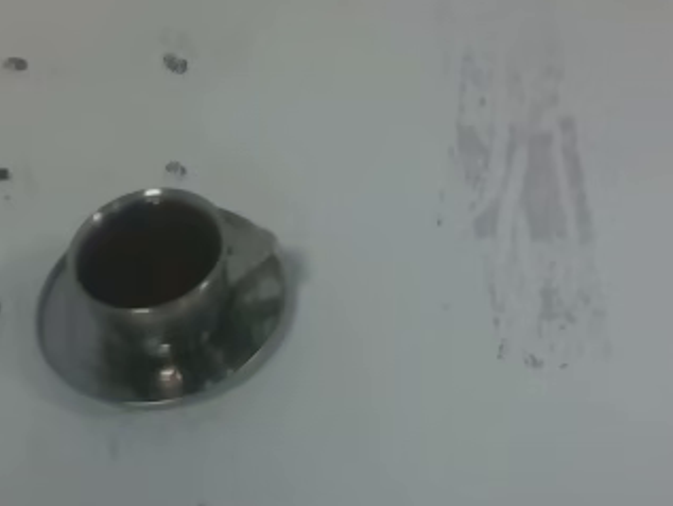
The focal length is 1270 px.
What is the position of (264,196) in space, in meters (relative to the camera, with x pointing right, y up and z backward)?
(-0.029, 0.022, -0.507)

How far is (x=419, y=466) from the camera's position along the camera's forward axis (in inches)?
16.52

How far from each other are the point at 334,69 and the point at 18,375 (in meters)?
0.19

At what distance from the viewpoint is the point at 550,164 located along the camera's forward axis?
0.50m

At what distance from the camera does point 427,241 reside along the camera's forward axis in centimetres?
48.4

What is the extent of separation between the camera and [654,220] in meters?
0.48

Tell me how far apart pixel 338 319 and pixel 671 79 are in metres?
0.17

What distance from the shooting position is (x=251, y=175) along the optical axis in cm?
51.6

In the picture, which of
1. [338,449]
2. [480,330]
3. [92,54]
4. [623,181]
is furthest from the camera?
[92,54]

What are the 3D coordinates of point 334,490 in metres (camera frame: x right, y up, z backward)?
(-0.001, -0.077, -0.417)

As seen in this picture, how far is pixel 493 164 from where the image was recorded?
1.663ft

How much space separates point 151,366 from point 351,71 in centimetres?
17.5

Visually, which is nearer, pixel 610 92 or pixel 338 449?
pixel 338 449

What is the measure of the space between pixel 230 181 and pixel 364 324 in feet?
0.31

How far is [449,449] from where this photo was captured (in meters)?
0.42

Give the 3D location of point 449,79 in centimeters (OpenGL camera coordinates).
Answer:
(4.6, 7.2, -54.2)

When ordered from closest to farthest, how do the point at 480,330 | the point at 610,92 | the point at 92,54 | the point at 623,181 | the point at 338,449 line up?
the point at 338,449
the point at 480,330
the point at 623,181
the point at 610,92
the point at 92,54

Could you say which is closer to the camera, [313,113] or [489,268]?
[489,268]

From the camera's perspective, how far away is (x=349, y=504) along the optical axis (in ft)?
1.35

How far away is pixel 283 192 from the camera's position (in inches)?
20.02

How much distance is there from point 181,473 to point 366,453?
0.204 feet

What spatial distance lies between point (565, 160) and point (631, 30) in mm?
80
